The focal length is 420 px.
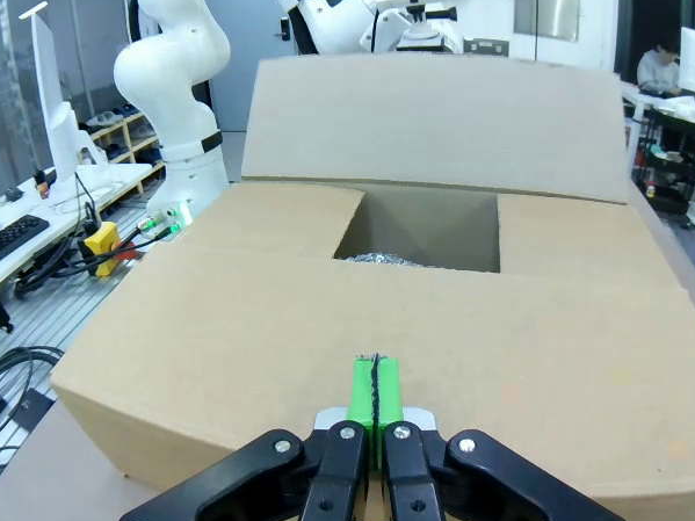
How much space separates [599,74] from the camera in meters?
0.300

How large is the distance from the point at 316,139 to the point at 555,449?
1.014 ft

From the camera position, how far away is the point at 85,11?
2.306m

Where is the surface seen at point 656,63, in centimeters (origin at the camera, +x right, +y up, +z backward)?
(240.3, 155.4, -238.1)

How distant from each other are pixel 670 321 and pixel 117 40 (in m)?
3.759

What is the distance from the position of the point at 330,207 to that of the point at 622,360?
23.0cm

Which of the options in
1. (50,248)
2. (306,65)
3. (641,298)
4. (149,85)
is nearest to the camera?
(641,298)

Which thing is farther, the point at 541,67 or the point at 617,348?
the point at 541,67

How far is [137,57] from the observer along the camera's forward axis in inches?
20.44

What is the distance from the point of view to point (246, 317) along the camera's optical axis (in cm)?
21.0

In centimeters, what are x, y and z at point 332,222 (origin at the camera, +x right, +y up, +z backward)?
(-1.1, 2.7, -29.5)

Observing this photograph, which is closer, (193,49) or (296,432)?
(296,432)

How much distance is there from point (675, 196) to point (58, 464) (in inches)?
122.81

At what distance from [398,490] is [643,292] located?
20.1 cm

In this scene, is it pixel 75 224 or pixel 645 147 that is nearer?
pixel 75 224

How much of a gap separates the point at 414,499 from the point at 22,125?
310.4 cm

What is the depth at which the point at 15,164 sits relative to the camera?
6.918ft

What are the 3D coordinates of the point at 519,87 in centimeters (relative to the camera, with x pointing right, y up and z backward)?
(14.6, 14.8, -31.9)

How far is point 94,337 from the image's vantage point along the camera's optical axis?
20.1 centimetres

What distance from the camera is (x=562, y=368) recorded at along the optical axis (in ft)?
0.539

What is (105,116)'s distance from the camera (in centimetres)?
271.1

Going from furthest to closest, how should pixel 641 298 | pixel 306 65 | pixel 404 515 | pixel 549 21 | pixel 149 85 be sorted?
pixel 549 21 → pixel 149 85 → pixel 306 65 → pixel 641 298 → pixel 404 515

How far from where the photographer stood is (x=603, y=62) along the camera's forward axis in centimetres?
307.3
